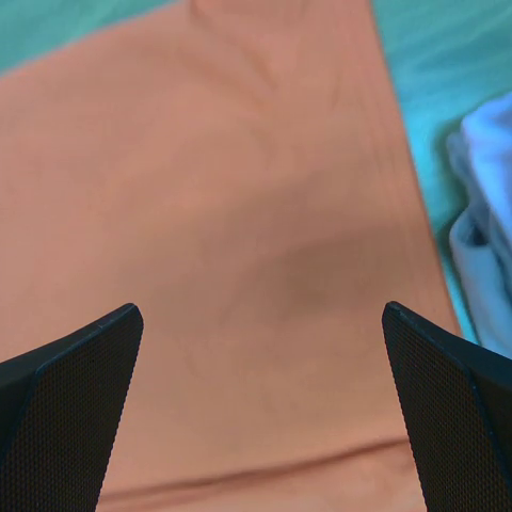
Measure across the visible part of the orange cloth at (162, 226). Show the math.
Actual size ≈ 25.8 cm
Edges: (111, 29), (226, 474)
Apparent size = √((226 - 111)² + (474 - 29)²) = 460 px
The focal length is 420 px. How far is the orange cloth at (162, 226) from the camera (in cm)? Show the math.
Depth = focal length · actual size / apparent size = 420 · 25.8 / 460 = 23.6 cm
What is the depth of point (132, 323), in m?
0.142
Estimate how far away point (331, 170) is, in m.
0.213
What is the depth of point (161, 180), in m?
0.227
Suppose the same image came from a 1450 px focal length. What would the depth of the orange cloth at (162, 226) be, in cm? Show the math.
Depth = focal length · actual size / apparent size = 1450 · 25.8 / 460 = 81.3 cm
